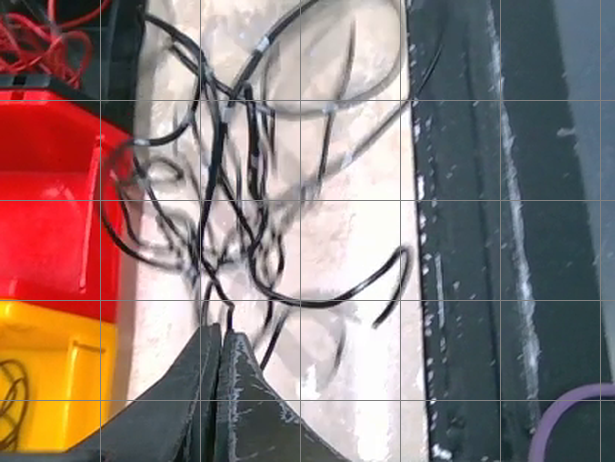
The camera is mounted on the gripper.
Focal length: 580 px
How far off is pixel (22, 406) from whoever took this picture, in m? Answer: Approximately 0.313 metres.
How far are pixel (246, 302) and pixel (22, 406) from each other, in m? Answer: About 0.144 metres.
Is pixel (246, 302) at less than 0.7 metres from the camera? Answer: Yes.
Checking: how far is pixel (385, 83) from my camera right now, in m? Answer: Approximately 0.429 metres.
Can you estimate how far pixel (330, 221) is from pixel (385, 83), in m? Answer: It's about 0.118 metres.
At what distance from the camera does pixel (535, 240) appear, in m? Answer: The camera is 0.385 metres from pixel (535, 240).
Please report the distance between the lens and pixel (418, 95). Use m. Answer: Maybe 0.426 metres.
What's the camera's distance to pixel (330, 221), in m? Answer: I'd say 0.385 metres.
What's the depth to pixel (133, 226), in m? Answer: It's 0.371 metres away.
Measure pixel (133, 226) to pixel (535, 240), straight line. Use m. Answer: About 0.261 metres, straight-line.
